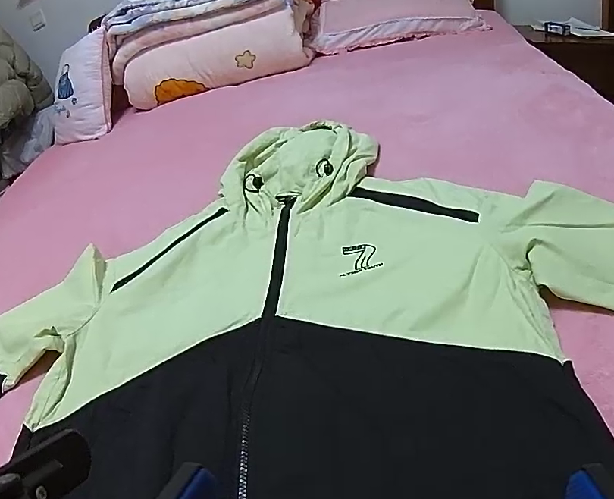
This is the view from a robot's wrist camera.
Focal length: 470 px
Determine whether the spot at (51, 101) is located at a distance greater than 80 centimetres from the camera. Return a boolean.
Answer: true
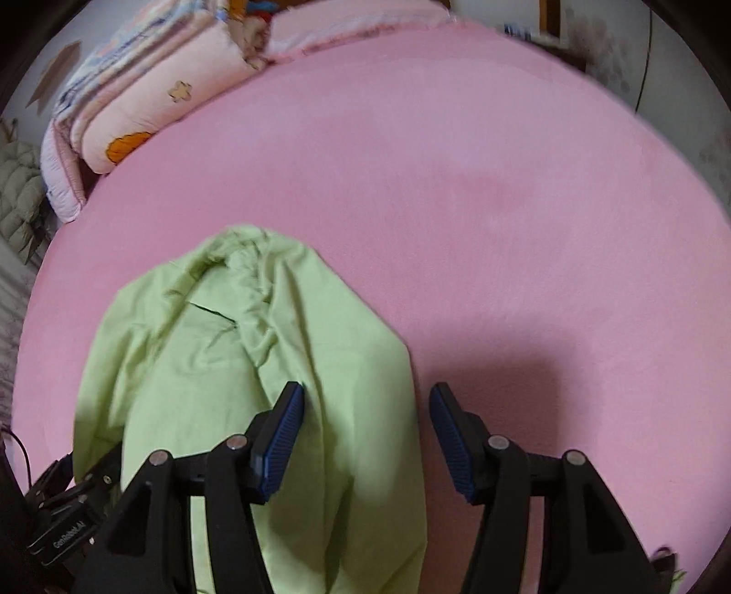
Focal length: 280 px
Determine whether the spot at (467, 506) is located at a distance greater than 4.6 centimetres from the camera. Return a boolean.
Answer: true
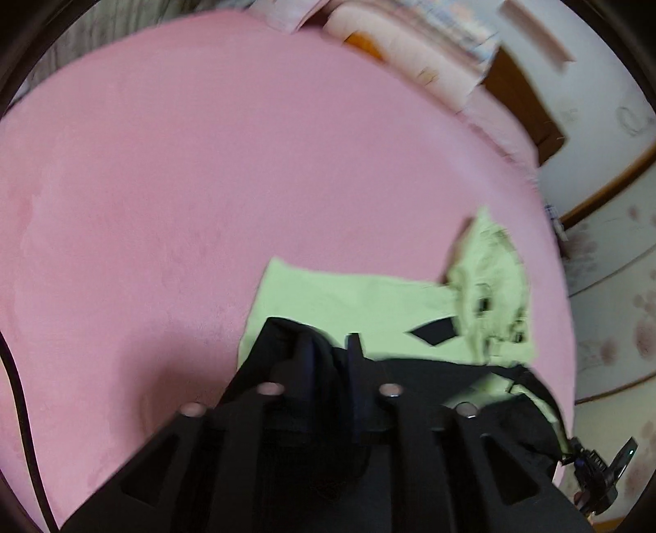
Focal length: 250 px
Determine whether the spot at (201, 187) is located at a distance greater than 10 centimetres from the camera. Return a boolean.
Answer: true
